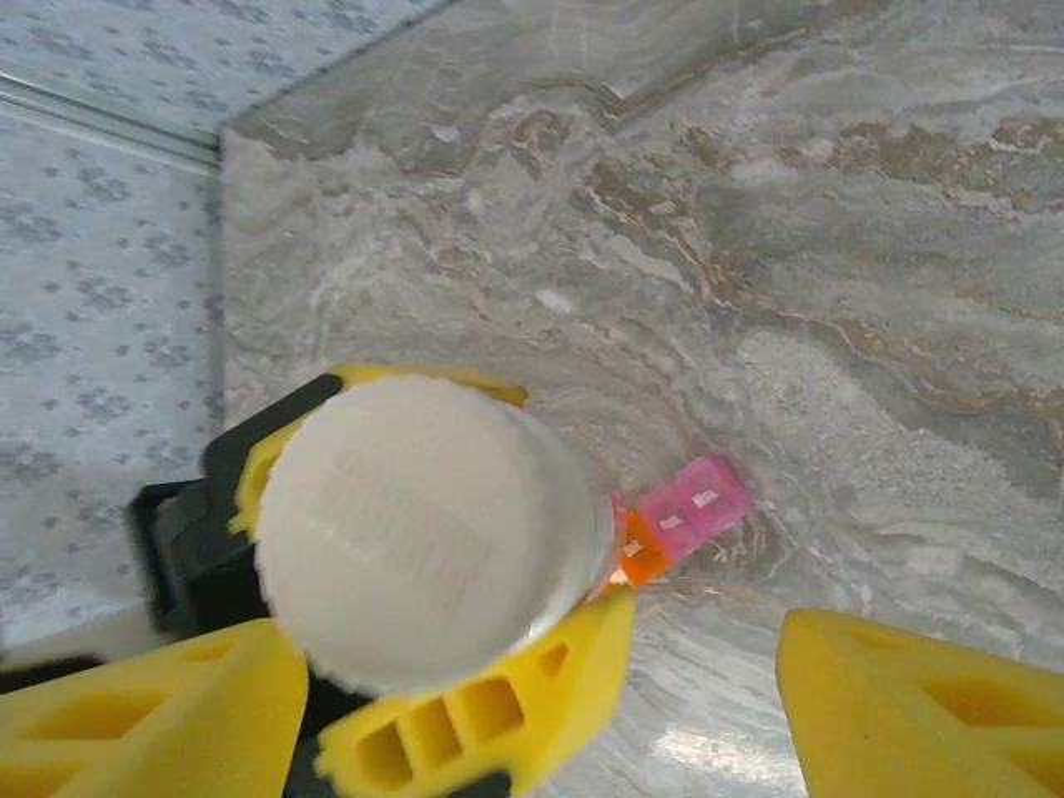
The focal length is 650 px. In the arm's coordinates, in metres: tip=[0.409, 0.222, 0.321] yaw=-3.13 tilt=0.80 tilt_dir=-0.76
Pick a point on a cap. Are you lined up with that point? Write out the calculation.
Cap: at (418, 532)
Where the gripper would land, going straight down: (541, 645)
Error right in the image ≈ -0.007 m
Error up in the image ≈ 0.018 m
Image right, in the arm's axes = (cos(yaw), sin(yaw)) = (cos(-3.13), sin(-3.13)) = (-1.000, -0.012)
Image up, in the arm's axes = (-sin(yaw), cos(yaw)) = (0.012, -1.000)
Move = error right × image right + error up × image up = -0.007 × (-1.000, -0.012) + 0.018 × (0.012, -1.000) = (0.007, -0.018) m
Target = tip + move = (0.409, 0.222) + (0.007, -0.018) = (0.416, 0.204) m
Length of the move = √(0.007² + (-0.018)²) = 0.019 m
Lined up (within 0.02 m)? 0.019 < 0.02, so yes
